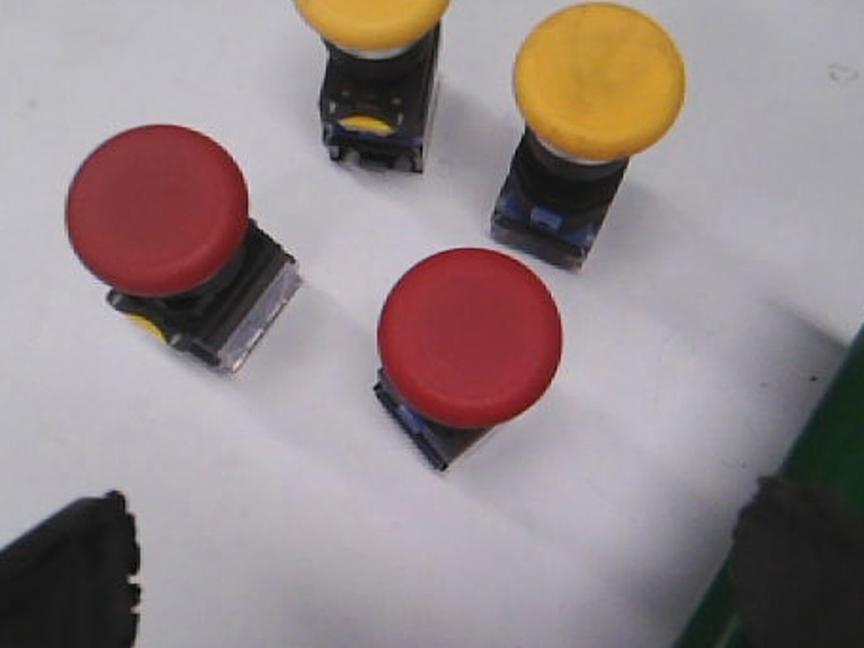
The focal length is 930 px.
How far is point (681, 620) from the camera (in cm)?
24.6
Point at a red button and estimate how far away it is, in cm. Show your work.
Position in the image: (158, 199)
Edge pixels: (67, 211), (247, 211)
Apparent size = 247 - 67 = 180 px
Real size ≈ 3.8 cm
Depth = focal length × real size / apparent size = 930 × 3.8 / 180 = 19.6 cm
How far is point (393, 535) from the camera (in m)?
0.25
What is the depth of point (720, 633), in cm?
18.3
